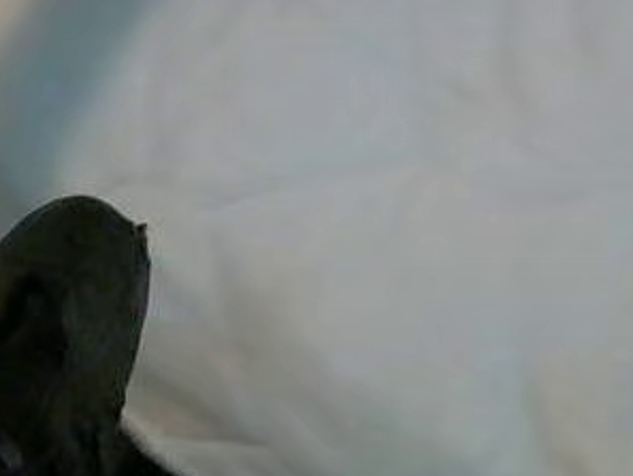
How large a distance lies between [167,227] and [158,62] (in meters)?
0.074

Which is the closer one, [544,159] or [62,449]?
[62,449]

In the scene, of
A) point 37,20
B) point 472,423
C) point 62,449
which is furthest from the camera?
point 37,20

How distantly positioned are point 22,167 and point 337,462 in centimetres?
19.4

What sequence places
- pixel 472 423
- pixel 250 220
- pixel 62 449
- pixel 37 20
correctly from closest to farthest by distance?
1. pixel 62 449
2. pixel 472 423
3. pixel 250 220
4. pixel 37 20

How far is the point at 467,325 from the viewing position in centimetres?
28.2

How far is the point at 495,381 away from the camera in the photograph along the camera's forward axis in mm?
275

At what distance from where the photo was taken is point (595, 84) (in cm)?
29.4

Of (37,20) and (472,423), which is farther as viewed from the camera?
(37,20)

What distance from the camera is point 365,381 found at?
0.969ft

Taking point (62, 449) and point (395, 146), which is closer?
point (62, 449)

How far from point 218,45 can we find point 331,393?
5.90 inches

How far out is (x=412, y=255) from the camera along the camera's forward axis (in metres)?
0.295

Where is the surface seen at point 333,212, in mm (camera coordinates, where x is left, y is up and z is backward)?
(-6, 9, -311)

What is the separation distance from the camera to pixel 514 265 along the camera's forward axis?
0.281 m

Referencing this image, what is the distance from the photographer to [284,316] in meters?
0.312

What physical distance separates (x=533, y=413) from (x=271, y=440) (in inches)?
4.02

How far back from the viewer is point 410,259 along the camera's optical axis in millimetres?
295

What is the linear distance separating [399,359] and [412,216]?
0.160ft

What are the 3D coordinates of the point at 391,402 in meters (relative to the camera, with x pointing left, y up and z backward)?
(-0.025, -0.054, -0.291)

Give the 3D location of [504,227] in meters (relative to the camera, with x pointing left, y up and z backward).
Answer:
(-0.062, 0.004, -0.286)

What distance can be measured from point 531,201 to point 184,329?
0.460 feet

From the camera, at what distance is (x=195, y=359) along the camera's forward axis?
33.6cm
